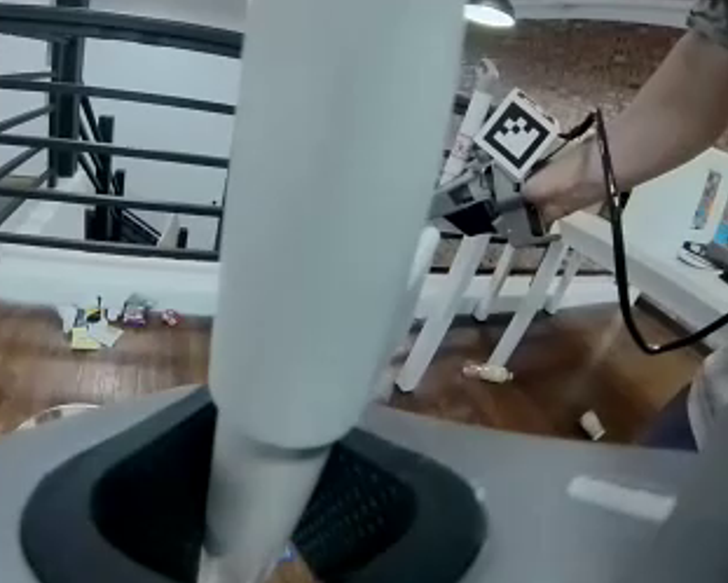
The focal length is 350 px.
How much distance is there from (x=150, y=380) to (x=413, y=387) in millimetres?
868

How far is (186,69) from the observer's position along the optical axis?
447.2 cm

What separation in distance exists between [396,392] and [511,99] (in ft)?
3.613

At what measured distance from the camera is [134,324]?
41.28 inches

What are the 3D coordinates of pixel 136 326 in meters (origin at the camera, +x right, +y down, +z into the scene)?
(-0.747, 0.151, 1.050)

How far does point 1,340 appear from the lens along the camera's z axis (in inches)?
28.32

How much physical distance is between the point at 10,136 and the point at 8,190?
7.20 inches

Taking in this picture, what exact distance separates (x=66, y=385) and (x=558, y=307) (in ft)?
9.096

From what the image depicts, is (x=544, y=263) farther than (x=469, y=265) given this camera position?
Yes

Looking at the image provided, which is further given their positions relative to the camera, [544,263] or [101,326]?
[544,263]

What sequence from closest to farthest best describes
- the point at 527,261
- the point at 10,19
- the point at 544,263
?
1. the point at 10,19
2. the point at 544,263
3. the point at 527,261

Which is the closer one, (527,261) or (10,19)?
(10,19)

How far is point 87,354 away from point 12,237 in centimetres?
50.1

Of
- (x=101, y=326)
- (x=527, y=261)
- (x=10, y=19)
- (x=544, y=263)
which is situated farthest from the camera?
(x=527, y=261)

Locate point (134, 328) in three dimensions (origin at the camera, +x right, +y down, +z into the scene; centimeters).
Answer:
(-74.6, 15.8, 103.6)

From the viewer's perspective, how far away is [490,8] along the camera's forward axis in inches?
101.09

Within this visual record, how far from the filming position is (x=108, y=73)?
3.821 meters

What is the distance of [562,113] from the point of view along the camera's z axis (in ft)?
11.882

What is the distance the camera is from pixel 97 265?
3.419ft

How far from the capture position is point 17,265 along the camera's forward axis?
848 mm

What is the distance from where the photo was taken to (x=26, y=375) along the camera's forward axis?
2.302ft

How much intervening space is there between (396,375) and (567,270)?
155.3cm

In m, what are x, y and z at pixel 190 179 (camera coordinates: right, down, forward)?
(-2.868, -1.872, 5.296)
